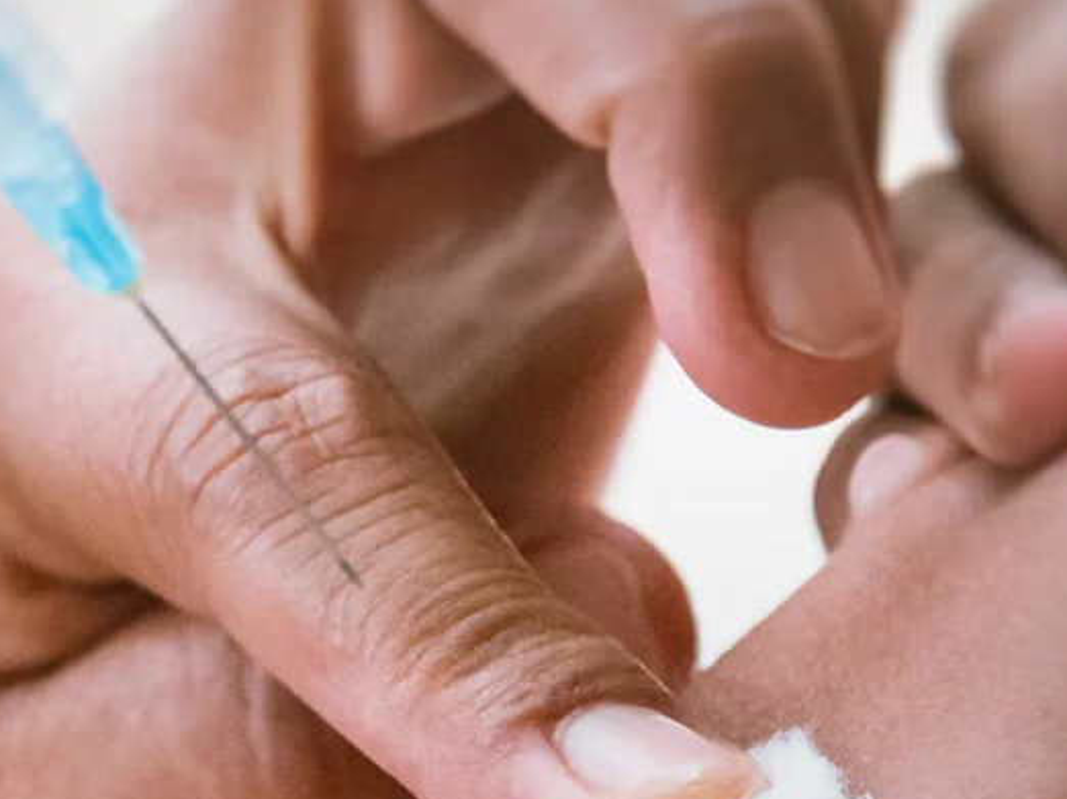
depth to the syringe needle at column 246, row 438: 19 cm.
